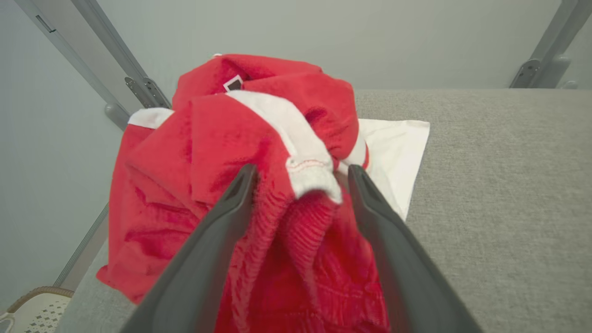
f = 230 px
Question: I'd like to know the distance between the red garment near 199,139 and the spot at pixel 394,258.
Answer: 91 mm

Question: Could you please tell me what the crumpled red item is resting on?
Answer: It is resting on a grey, textured surface.

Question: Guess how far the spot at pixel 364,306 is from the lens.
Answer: 104 mm

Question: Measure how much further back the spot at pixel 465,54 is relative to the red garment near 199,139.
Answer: 364 mm

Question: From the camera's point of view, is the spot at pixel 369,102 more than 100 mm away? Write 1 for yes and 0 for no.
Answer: 1

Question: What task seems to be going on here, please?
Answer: Handling a piece of clothing

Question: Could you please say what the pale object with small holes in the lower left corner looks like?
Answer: It looks like part of a perforated basket with a tan rim.

